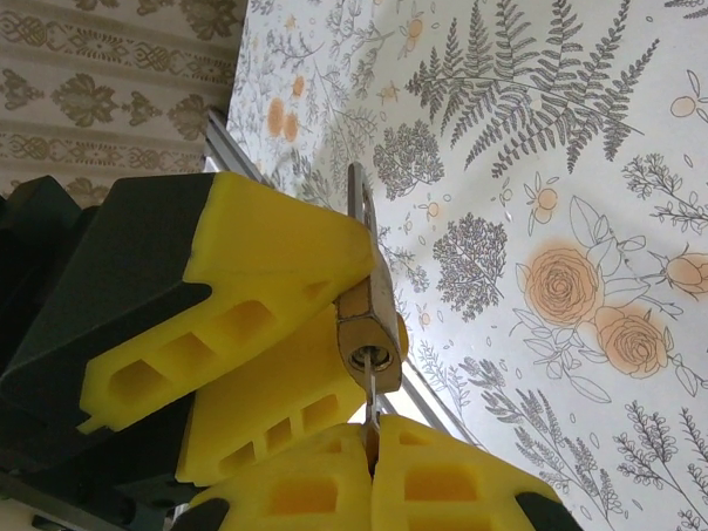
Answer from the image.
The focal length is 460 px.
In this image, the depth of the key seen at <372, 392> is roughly 96 mm.
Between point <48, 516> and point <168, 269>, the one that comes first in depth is point <168, 269>.
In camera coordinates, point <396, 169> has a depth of 323 mm.
